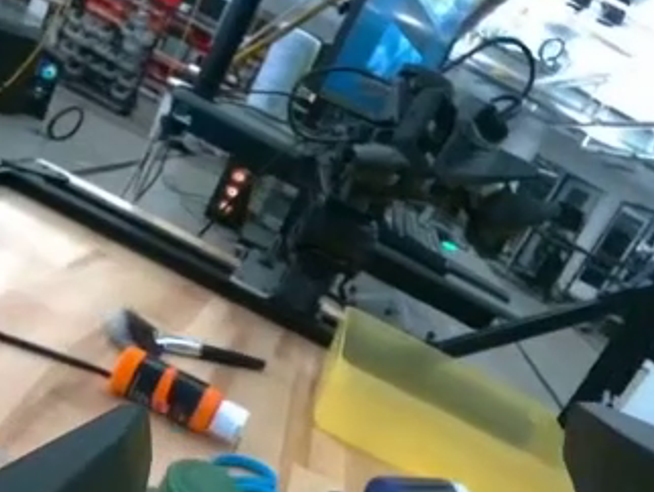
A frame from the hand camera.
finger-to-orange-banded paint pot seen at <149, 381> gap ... 37.6 centimeters
